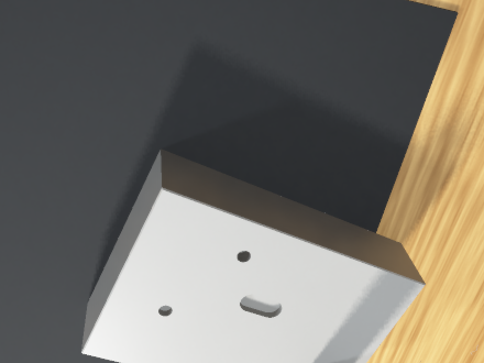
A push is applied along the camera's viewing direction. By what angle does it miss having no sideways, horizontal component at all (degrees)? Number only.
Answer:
29
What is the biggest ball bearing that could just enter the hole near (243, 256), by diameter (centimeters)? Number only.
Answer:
0.5
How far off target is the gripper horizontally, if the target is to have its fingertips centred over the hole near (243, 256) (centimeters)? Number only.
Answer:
1.8
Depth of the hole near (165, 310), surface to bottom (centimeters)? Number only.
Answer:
0.3
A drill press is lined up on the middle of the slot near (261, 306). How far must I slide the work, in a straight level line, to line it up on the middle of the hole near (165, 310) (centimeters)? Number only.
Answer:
3.8
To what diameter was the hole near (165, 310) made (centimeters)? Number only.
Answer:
0.5
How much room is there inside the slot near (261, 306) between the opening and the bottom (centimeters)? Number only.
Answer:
0.3
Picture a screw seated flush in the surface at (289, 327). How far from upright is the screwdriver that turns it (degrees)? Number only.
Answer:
0
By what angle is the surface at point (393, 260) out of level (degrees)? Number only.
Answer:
90
